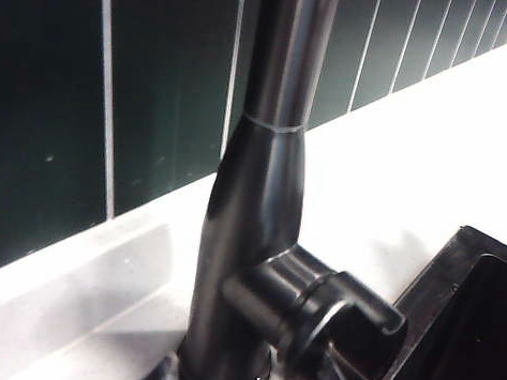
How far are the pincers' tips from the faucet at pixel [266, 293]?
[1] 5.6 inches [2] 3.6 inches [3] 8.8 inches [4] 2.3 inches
2

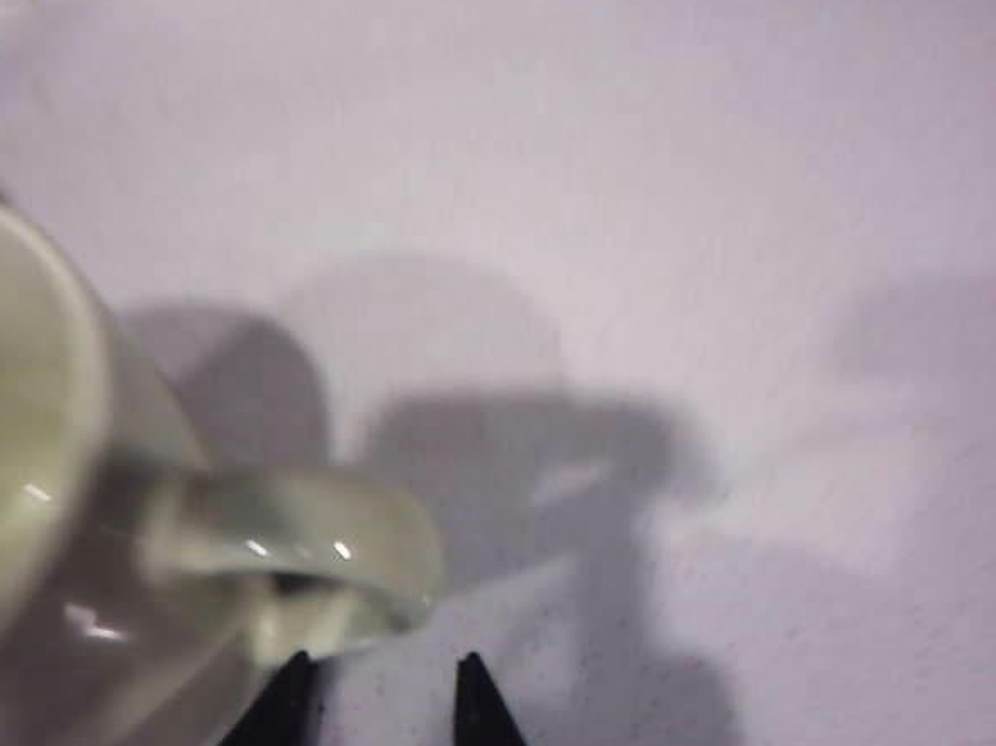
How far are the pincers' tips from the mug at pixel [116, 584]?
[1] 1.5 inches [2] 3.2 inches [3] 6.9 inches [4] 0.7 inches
1

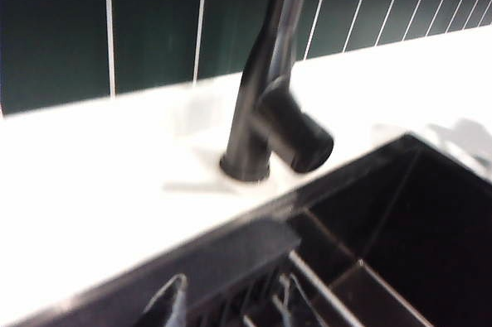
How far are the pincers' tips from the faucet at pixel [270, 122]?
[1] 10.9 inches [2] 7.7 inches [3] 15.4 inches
2

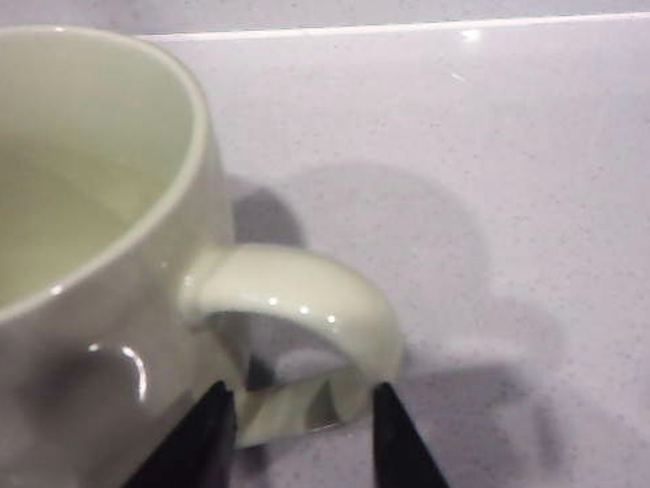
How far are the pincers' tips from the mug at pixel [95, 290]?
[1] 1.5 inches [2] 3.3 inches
1

